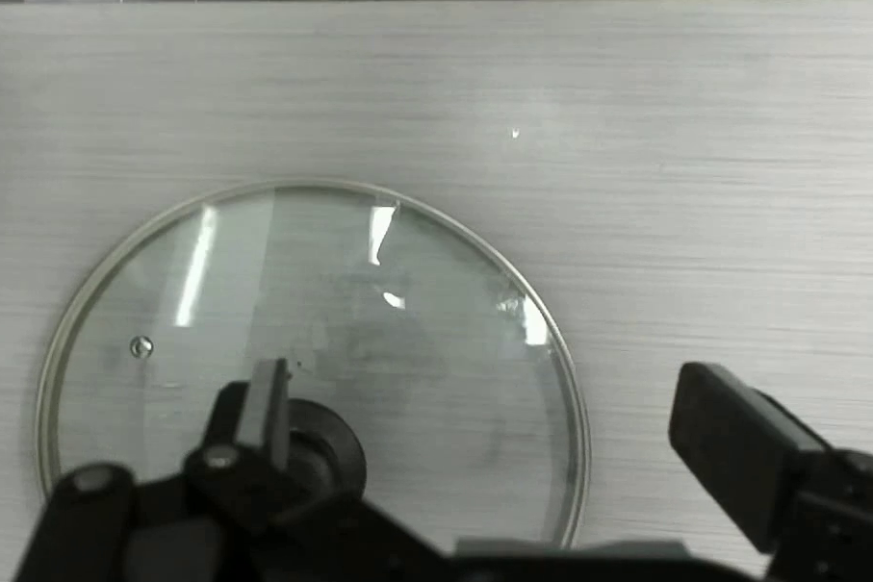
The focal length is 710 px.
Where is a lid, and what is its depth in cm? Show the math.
Position in the image: (320, 273)
Edges: (65, 316), (579, 393)
Apparent size = √((579 - 65)² + (393 - 316)²) = 520 px
Physical size ≈ 24.2 cm
Depth = focal length · physical size / apparent size = 710 · 24.2 / 520 = 33.0 cm
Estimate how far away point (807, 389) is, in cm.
30.5
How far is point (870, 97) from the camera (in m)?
0.290
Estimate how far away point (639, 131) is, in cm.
30.2
